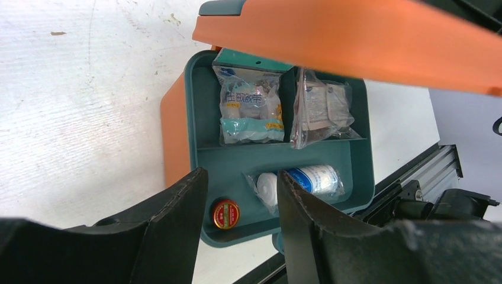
Operator: Confirm or deny: the small red tin is wider than 0.06 metres.
Robot: No.
Operator: Need depth of the white roll from the camera.
Robot: Roughly 0.241 metres.
Operator: How much distance separates the camera from the tray?
Robot: Roughly 0.249 metres.
Operator: Report the depth value at the small red tin.
Robot: Roughly 0.222 metres.
Operator: Could you work out the distance between the tray at column 266, row 155 and the small red tin at column 227, row 214?
Robot: Roughly 0.067 metres.
